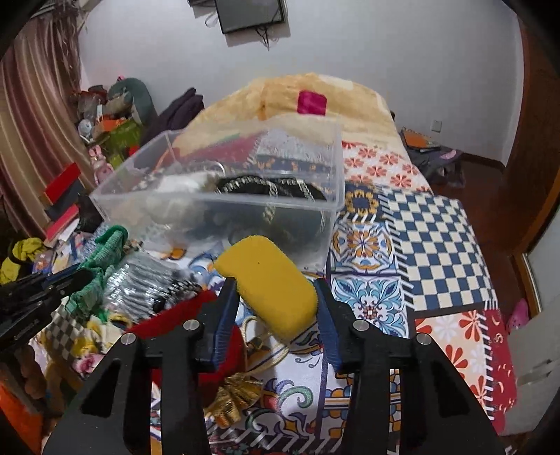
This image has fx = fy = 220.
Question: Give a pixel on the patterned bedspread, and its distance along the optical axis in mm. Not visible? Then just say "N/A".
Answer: (437, 238), 183 mm

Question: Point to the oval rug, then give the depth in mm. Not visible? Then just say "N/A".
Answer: N/A

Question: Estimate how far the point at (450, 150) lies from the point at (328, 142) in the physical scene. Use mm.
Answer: 1070 mm.

